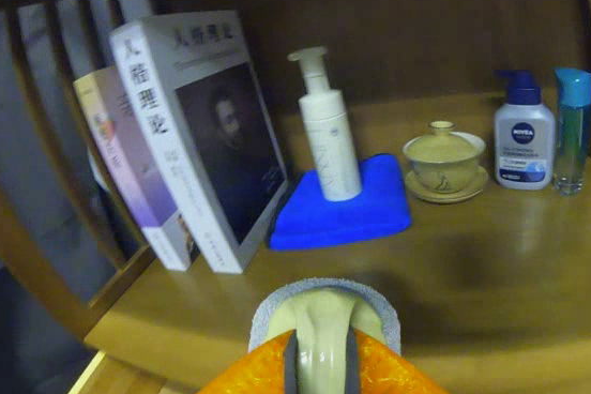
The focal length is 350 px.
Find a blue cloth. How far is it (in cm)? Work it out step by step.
Location: (317, 222)
Endpoints: (276, 218), (405, 190)
Apparent span = √((405 − 276)² + (218 − 190)²) = 132 px
True span ≈ 13.3 cm
Depth = focal length × true span / apparent span = 350 × 13.3 / 132 = 35.3 cm
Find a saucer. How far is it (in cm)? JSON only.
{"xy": [418, 190], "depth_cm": 36.0}
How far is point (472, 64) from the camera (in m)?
0.362
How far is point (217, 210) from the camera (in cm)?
29.1
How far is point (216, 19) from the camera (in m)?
0.299
